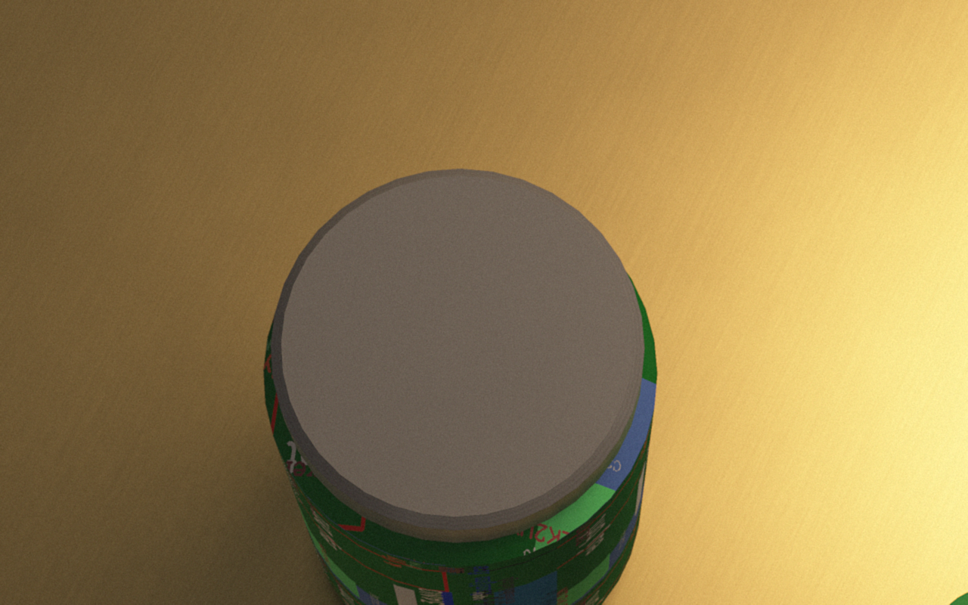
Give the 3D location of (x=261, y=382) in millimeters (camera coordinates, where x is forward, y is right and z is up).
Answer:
(703, -49, -17)

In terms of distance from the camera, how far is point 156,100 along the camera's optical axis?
0.721 metres

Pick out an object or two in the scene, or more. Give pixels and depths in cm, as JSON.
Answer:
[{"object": "jar", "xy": [463, 395], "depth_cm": 56.2}]

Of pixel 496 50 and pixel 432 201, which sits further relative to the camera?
pixel 496 50

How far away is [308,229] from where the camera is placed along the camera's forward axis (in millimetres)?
712

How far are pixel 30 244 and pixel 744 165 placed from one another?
0.523 ft

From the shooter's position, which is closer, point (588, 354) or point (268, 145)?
point (588, 354)

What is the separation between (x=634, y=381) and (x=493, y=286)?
0.099 ft

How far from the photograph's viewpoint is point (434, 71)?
0.721 metres

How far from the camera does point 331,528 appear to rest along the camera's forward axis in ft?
1.927

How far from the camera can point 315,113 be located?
28.31 inches

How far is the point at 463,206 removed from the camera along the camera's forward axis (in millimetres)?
571

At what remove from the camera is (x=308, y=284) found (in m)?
0.568

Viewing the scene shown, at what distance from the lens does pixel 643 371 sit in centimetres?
58.0

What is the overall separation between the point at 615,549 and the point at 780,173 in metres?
0.115

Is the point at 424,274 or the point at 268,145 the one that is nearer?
the point at 424,274

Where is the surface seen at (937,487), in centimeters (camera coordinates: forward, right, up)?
(69.3, 9.8, -4.0)

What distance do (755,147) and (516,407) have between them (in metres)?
0.172
